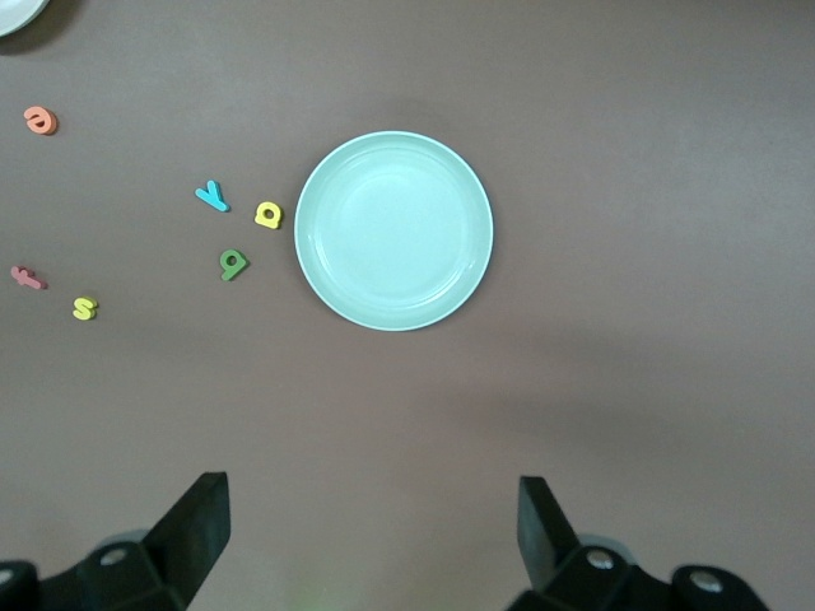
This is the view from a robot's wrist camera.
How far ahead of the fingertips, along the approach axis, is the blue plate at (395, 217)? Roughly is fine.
36 cm

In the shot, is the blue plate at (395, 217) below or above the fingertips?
above

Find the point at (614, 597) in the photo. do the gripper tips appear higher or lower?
higher

